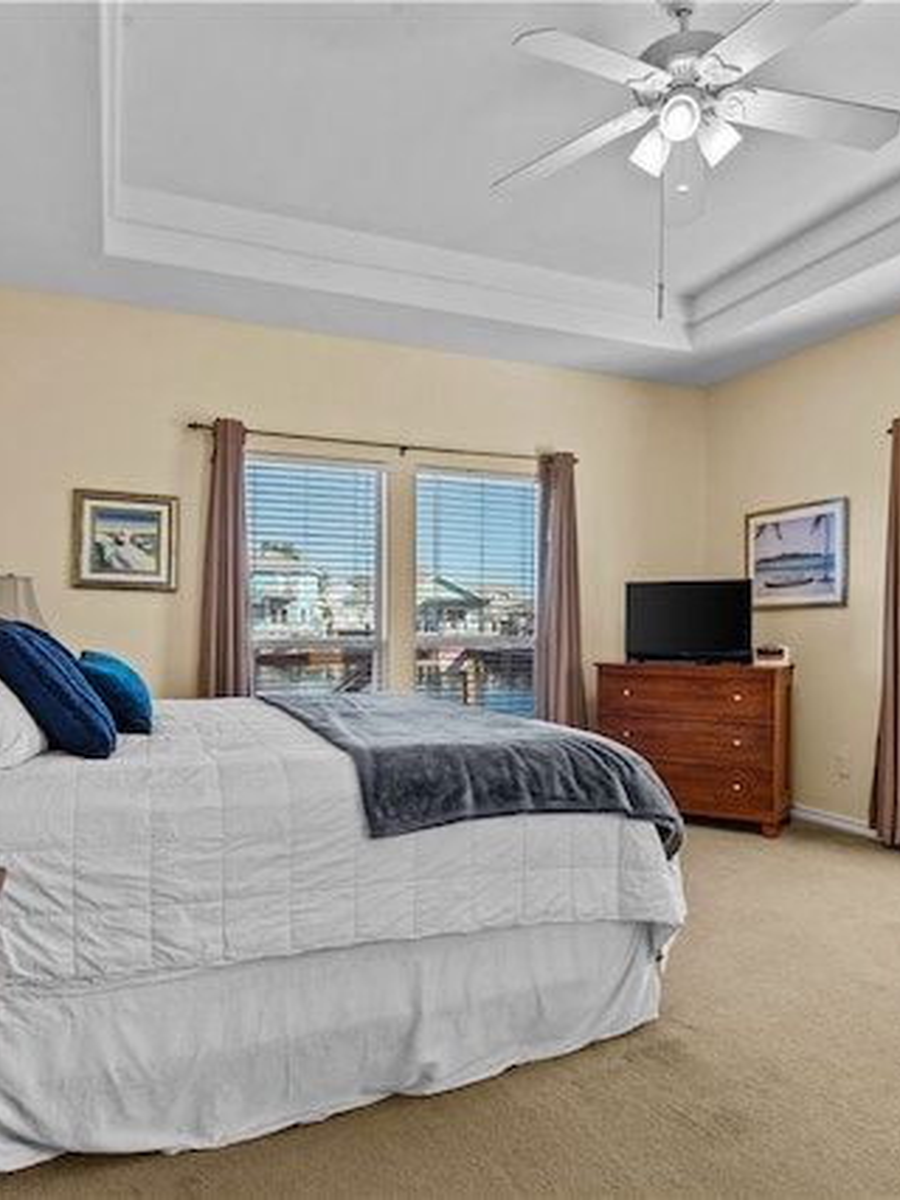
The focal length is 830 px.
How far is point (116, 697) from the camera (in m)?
2.469
